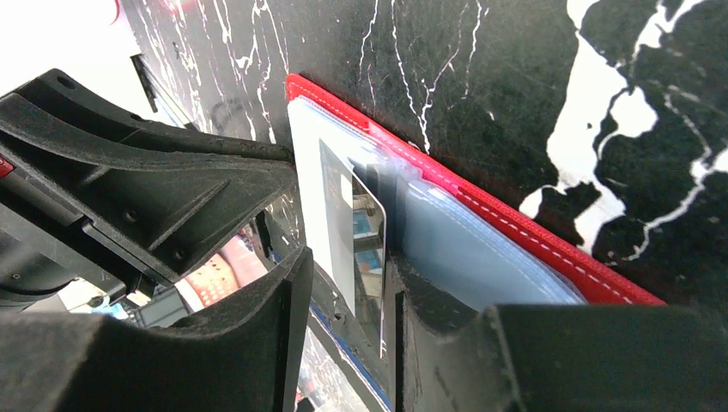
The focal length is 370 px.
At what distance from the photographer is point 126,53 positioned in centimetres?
55.3

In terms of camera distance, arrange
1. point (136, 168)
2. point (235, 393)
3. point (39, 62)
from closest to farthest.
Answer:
point (235, 393) → point (136, 168) → point (39, 62)

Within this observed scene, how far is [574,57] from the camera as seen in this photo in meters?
0.071

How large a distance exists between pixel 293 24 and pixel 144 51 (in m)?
0.447

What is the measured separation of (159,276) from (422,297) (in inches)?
5.85

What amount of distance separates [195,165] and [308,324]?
0.232 meters

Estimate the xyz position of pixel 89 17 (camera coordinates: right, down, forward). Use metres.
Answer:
(-0.284, -0.198, 0.380)

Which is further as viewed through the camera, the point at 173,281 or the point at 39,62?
the point at 39,62

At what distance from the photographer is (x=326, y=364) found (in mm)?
386

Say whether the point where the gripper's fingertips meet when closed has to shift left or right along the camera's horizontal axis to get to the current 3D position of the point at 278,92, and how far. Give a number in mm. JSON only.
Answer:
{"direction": "left", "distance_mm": 36}

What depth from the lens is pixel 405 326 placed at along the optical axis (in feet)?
0.279

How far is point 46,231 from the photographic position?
15.1 cm

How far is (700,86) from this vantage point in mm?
58

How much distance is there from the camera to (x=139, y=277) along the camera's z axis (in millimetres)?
179

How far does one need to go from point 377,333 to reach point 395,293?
12.0 centimetres

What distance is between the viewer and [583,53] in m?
0.069

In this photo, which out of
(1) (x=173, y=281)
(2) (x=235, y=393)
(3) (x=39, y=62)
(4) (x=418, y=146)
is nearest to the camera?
(2) (x=235, y=393)

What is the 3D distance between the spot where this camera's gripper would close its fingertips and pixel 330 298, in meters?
0.138

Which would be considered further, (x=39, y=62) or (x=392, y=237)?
(x=39, y=62)

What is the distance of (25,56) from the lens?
0.480m

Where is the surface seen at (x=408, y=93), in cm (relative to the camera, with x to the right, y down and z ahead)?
(1.3, -3.5, 11.3)

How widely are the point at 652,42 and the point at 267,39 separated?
0.515 ft

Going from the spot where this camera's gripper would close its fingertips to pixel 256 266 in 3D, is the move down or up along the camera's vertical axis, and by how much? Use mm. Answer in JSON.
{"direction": "down", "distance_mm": 58}

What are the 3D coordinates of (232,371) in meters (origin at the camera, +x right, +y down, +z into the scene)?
(-0.022, 0.027, 0.061)

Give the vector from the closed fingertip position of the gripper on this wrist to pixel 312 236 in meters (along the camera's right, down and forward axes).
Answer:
(-0.019, -0.004, 0.038)

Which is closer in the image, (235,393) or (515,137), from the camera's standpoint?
(235,393)

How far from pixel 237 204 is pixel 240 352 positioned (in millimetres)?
137
